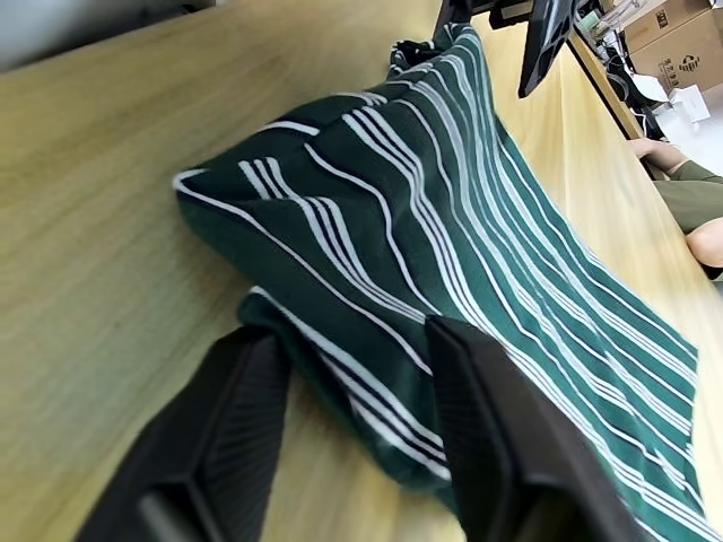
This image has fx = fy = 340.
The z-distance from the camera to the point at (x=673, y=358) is 10.5 inches.
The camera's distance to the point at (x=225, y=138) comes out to 4.4 inches.
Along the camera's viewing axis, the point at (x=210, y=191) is 3.7 inches out.
